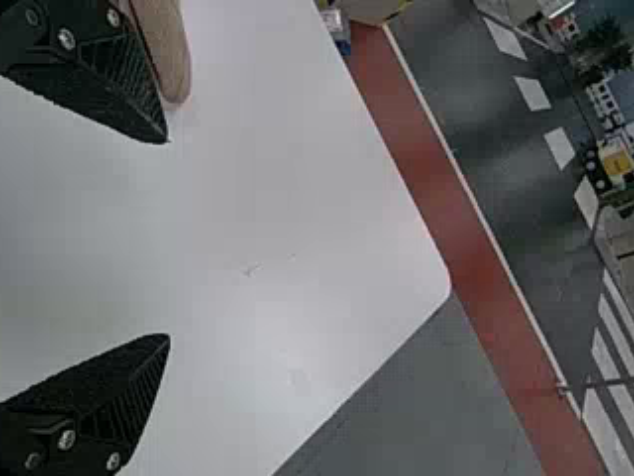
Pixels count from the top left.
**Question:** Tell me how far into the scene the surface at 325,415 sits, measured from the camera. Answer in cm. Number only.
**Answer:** 36.0

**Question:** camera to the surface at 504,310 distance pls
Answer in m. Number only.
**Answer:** 2.741

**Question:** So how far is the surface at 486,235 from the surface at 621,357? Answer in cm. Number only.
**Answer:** 272.3

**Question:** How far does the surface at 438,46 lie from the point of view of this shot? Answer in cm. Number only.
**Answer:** 389.6

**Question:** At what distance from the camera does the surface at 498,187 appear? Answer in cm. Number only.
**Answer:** 360.3

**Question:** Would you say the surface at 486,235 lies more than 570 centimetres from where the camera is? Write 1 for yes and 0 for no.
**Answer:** 0

